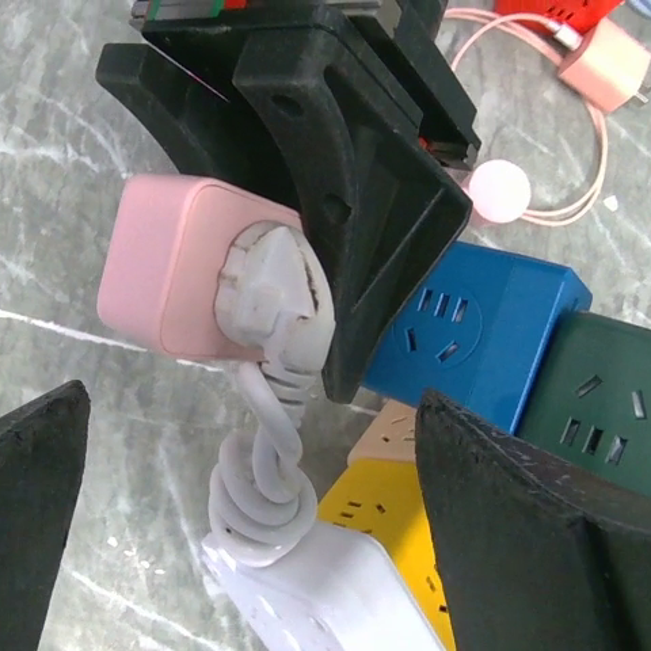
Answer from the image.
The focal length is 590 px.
So in this shot, is the blue cube seen at column 463, row 345 right or left of the white plug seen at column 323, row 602? Answer: Right
In the image, to move the white plug to the blue cube seen at column 463, row 345, is the direction down or up? Answer: Up
If the camera-carrying gripper advances 0.05 meters, do the fingertips stop short of the point even with the blue cube seen at column 463, row 345? Answer yes or no. Answer: No
